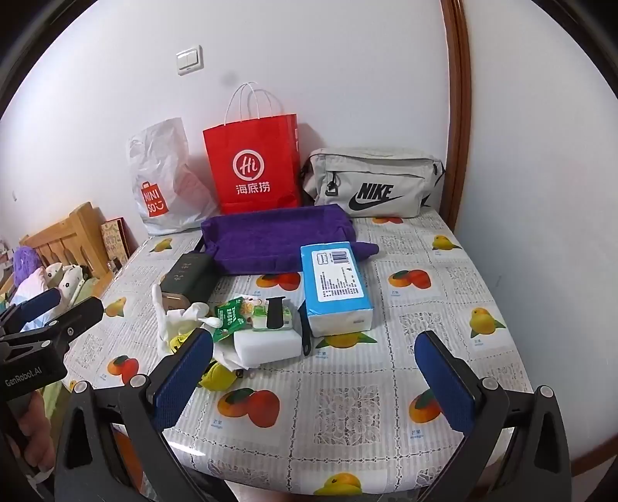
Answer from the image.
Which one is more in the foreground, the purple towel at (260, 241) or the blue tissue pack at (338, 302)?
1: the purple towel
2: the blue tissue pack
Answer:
2
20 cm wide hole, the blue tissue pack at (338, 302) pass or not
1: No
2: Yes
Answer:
2
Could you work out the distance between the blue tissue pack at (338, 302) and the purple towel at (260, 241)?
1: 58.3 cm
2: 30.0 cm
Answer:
2
